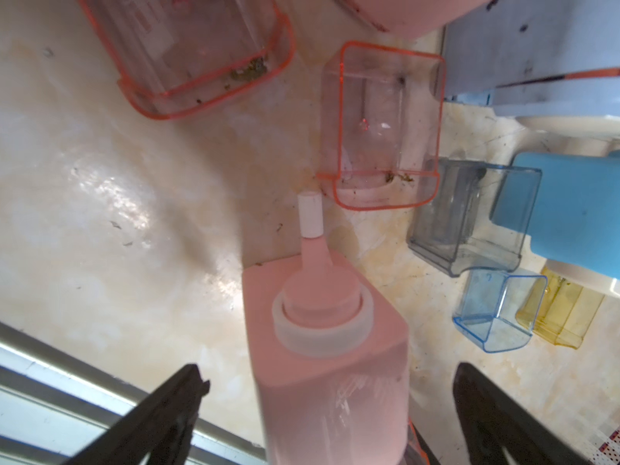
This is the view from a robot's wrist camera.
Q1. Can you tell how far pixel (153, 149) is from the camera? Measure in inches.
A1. 4.5

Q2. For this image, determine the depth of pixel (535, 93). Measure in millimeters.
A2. 91

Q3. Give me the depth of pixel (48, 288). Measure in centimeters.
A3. 12.0

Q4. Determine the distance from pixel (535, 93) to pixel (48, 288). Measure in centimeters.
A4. 21.0

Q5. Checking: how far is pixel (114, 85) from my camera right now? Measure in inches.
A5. 4.1

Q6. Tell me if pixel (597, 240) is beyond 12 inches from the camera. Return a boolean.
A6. False

